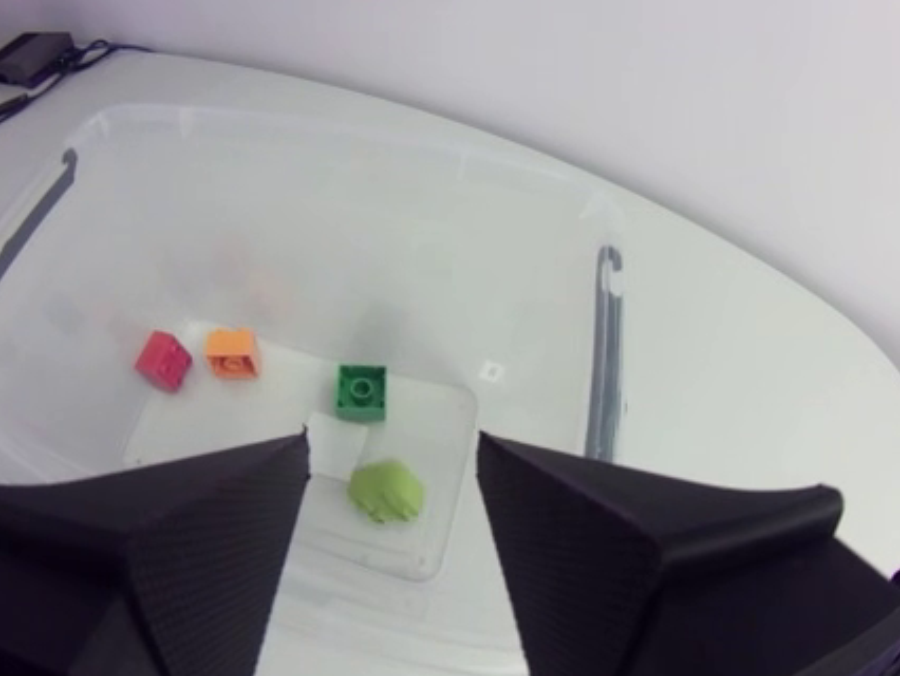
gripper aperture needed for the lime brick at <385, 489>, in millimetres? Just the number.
46
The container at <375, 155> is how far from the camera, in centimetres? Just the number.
20.5
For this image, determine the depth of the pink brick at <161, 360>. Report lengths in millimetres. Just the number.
294
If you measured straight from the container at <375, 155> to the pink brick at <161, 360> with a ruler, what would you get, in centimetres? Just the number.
20.0
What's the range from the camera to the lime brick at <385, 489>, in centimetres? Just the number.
26.0
